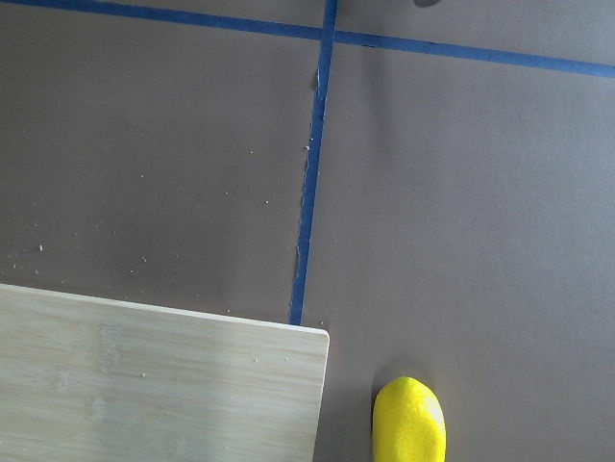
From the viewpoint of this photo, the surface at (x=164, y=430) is 36 centimetres away.
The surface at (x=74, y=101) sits 37 centimetres from the camera.
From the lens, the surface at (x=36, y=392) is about 35 centimetres away.
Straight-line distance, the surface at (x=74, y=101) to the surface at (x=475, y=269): 36 centimetres.
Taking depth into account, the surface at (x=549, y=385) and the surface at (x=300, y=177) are 27 centimetres apart.
